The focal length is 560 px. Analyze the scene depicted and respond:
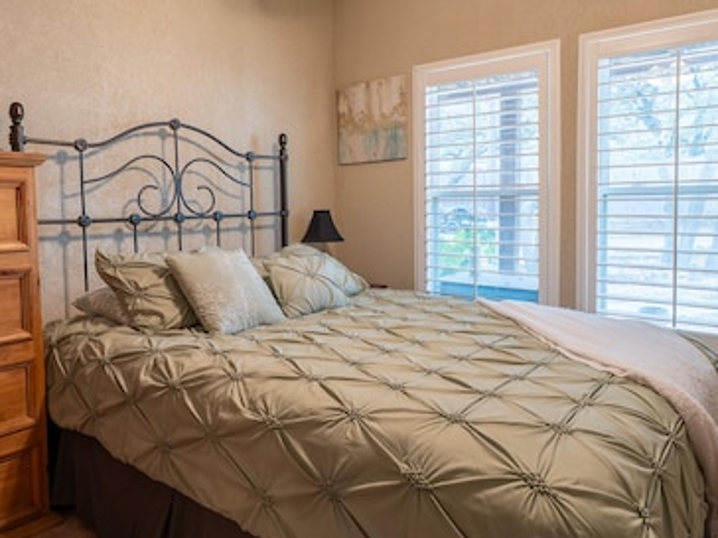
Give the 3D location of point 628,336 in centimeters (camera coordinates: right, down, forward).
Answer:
(89, 22, 203)

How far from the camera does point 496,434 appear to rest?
1.22 m

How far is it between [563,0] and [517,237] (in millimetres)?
1283

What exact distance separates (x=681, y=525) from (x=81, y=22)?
2.80 meters

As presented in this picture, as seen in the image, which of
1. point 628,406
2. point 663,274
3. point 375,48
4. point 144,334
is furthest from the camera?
point 375,48

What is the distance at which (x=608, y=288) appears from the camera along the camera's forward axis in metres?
3.07

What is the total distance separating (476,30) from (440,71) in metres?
0.30

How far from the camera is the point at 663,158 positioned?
2.83m

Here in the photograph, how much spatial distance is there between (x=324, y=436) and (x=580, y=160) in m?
2.33

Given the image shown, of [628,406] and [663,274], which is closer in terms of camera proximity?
[628,406]

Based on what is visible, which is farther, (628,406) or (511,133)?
(511,133)

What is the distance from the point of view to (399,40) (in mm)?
3559

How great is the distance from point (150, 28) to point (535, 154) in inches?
85.7

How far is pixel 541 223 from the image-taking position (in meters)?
3.21

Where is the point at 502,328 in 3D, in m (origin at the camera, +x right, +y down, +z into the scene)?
(0.52, 0.21, 2.19)

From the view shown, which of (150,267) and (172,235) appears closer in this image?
(150,267)

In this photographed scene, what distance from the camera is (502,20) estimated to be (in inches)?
125

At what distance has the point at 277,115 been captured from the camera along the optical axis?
11.4ft

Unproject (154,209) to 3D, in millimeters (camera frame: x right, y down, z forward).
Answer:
(-1077, -312, 2819)

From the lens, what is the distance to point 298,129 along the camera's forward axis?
144 inches

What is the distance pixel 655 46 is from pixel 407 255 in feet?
5.71

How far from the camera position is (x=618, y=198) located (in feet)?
9.84

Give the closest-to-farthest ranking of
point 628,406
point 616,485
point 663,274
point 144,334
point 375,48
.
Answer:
point 616,485
point 628,406
point 144,334
point 663,274
point 375,48
